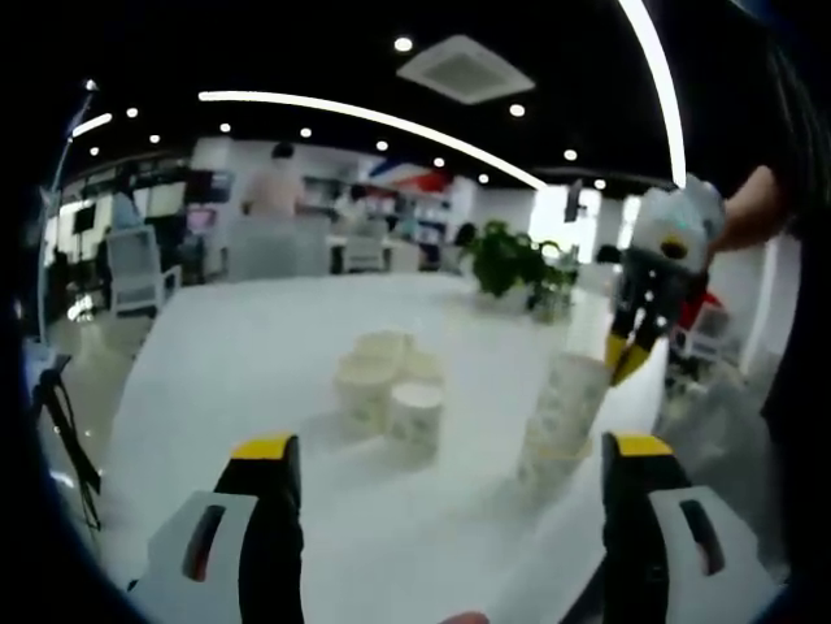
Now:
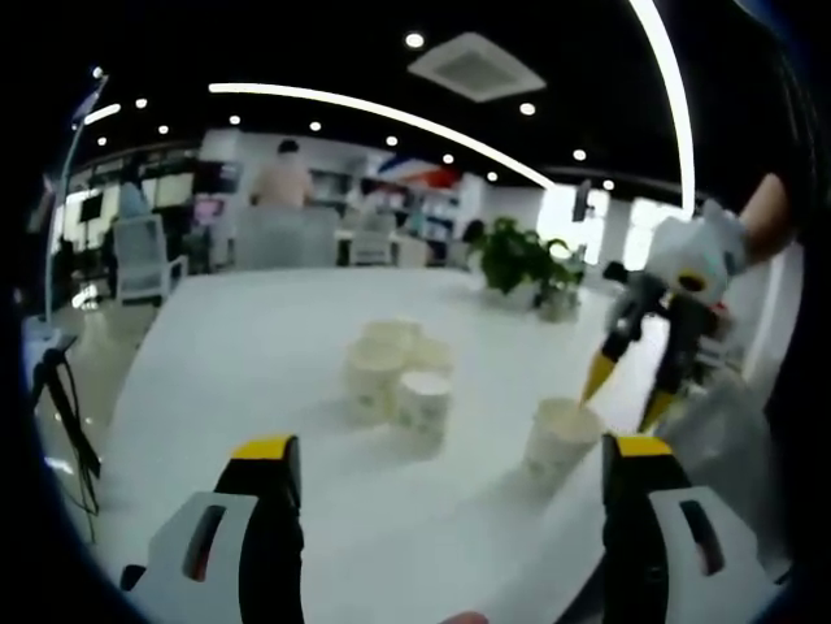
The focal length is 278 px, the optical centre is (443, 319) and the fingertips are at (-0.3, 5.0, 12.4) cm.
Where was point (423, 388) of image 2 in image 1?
[415, 401]
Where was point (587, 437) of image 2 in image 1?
[580, 446]
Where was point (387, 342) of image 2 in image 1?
[379, 355]
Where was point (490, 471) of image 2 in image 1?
[483, 480]
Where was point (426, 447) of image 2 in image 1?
[420, 459]
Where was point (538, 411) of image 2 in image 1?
[530, 418]
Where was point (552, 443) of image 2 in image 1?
[544, 450]
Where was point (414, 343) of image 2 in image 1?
[406, 356]
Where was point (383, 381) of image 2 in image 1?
[375, 395]
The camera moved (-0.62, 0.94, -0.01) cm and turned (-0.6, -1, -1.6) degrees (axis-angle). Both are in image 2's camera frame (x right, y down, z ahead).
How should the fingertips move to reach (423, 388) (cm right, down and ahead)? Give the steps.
In image 1: (415, 401)
Lens distortion: small
With the camera's turn undone = (415, 401) rotated by (0.6, 1, 1.6) degrees = (418, 397)
Disparity in y = 397 - 388 = 9 px, too small to triangulate
Estimated depth ~ 26.2 cm
Right of the camera ~ -1.9 cm
Down from the camera ~ 6.7 cm
From the fingertips = (right, down, depth) - fingertips = (-1.9, 6.7, 26.2) - (-0.3, 5.0, 12.4) = (-1.6, 1.7, 13.8) cm
Between the fingers? no
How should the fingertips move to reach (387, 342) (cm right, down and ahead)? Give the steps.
In image 1: (379, 355)
Lens distortion: small
With the camera's turn undone = (379, 355) rotated by (0.6, 1, 1.6) degrees = (383, 350)
Disparity in y = 350 - 342 = 8 px, too small to triangulate
Estimated depth ~ 34.3 cm
Right of the camera = (x - centre x) * depth / focal length = (387 - 443) * 34.3 / 278 = -6.9 cm
Down from the camera = (y - centre y) * depth / focal length = (342 - 319) * 34.3 / 278 = 2.8 cm
From the fingertips = (right, down, depth) - fingertips = (-6.9, 2.8, 34.3) - (-0.3, 5.0, 12.4) = (-6.6, -2.2, 21.9) cm
Between the fingers? no
